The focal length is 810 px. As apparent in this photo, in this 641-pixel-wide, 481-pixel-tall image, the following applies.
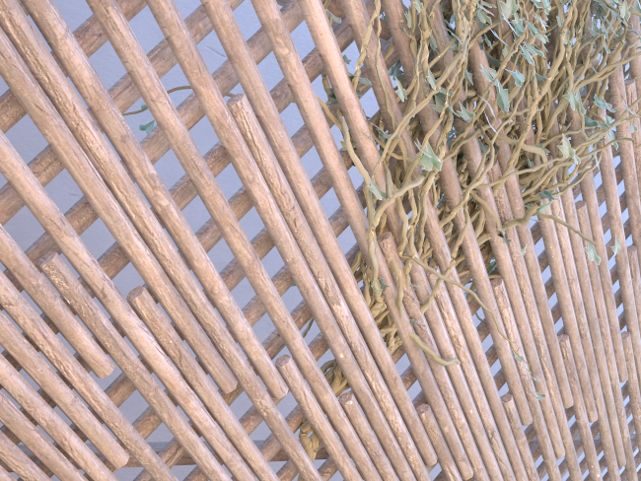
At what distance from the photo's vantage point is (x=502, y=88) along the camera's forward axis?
1.81 metres

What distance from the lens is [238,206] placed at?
1556 mm

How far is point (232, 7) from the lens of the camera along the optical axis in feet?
5.03

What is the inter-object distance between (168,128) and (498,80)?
28.0 inches

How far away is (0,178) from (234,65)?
4.82 feet

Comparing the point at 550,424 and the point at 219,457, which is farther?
the point at 550,424

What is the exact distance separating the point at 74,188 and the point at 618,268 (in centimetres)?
164

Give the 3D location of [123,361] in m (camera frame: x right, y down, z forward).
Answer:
(-0.31, 0.18, 1.36)

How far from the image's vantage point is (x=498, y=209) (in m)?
1.93

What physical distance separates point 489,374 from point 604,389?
0.56m

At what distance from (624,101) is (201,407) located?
1.27 m

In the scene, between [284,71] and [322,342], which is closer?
[284,71]

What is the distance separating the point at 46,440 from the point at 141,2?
0.63 meters

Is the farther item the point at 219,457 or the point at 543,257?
the point at 543,257

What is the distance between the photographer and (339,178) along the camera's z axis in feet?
5.32

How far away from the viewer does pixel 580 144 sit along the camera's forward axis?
182cm

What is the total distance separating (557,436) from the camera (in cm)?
221

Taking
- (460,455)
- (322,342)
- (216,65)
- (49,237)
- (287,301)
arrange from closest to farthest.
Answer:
(49,237) < (322,342) < (460,455) < (216,65) < (287,301)

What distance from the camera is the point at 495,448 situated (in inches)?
80.3

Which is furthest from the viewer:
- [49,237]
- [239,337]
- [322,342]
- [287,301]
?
[287,301]

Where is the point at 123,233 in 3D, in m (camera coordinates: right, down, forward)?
(-0.29, -0.01, 1.35)

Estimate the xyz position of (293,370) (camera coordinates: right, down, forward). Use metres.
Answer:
(-0.05, 0.22, 1.58)

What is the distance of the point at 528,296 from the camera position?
6.66 ft
